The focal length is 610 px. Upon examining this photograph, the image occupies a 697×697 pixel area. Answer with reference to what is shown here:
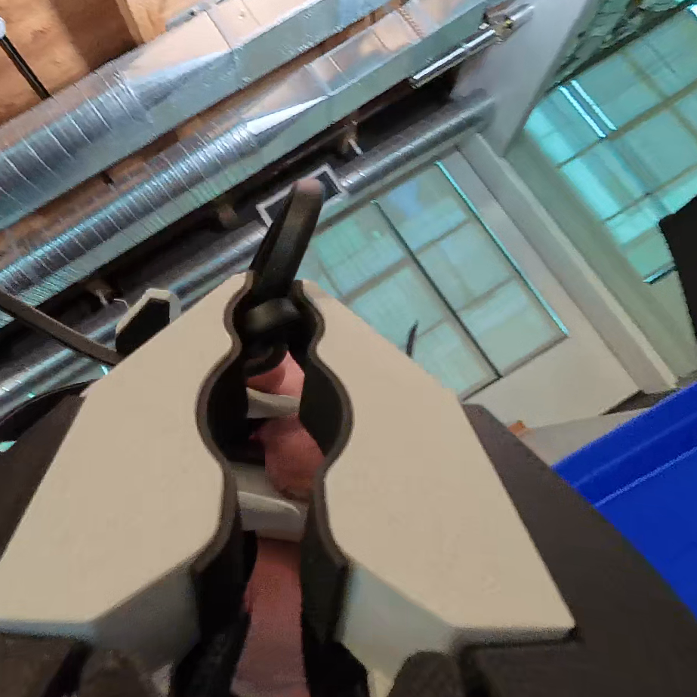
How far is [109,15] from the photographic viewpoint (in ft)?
9.96

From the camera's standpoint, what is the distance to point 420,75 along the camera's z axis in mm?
4200

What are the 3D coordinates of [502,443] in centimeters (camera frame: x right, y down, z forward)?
(2.1, 1.3, 9.0)

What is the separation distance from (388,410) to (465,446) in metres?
0.01

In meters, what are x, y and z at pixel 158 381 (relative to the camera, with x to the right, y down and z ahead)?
(-0.031, 0.005, 0.095)

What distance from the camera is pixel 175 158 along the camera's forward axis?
352.9 centimetres

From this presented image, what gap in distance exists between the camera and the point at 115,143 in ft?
9.78

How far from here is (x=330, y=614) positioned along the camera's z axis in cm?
7.6

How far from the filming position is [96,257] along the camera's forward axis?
360.3 centimetres

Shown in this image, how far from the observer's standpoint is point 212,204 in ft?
15.84

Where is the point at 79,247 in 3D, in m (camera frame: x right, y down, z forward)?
(-1.631, -0.612, 3.468)

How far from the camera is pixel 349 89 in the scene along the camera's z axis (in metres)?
3.76

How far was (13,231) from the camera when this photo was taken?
11.621 ft
